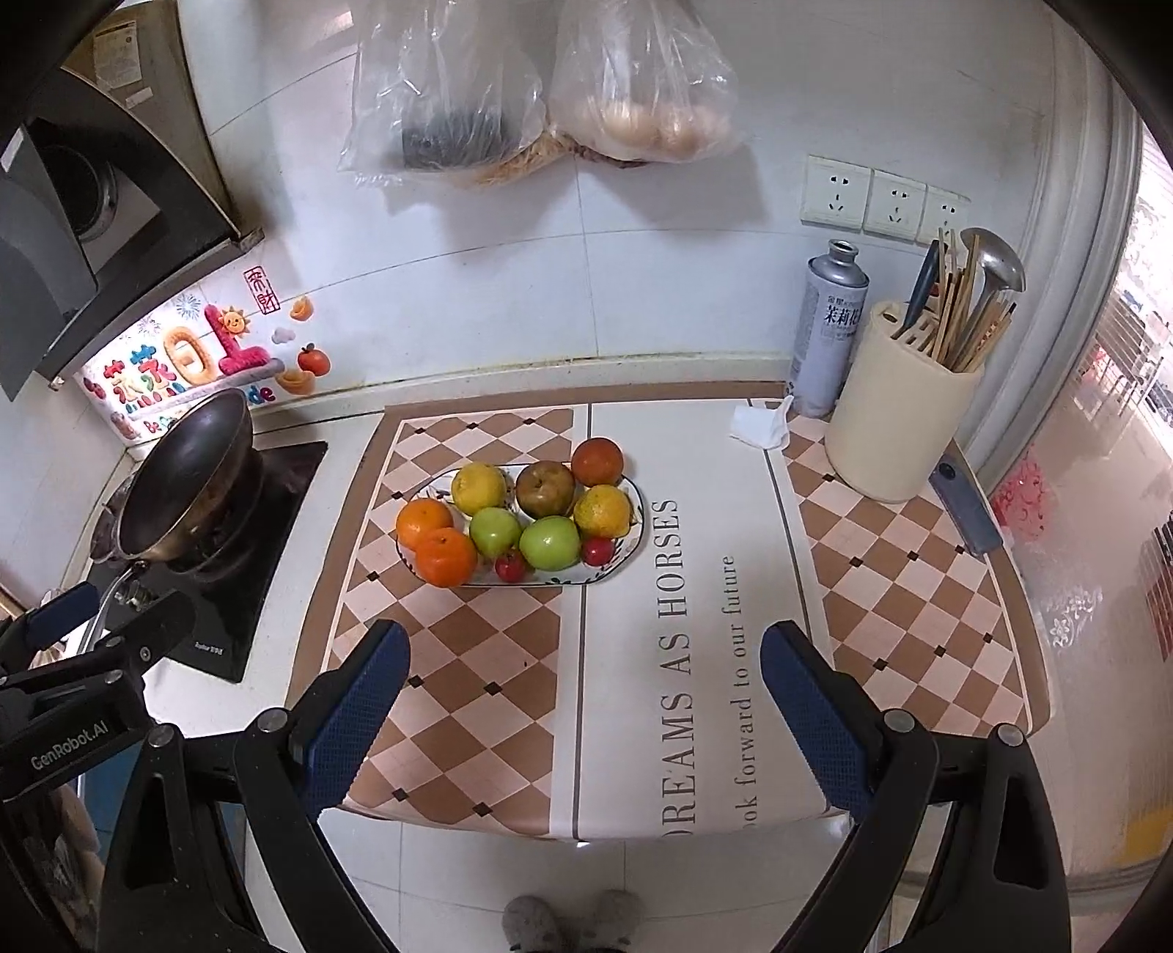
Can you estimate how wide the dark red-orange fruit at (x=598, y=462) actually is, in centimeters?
5.6 cm
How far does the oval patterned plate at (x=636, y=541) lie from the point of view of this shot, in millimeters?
458 mm
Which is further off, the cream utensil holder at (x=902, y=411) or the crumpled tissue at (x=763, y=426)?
The crumpled tissue
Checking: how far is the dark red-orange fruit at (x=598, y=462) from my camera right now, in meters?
0.470 m
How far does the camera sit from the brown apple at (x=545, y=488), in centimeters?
46.6 cm
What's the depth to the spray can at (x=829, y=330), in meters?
0.464 m
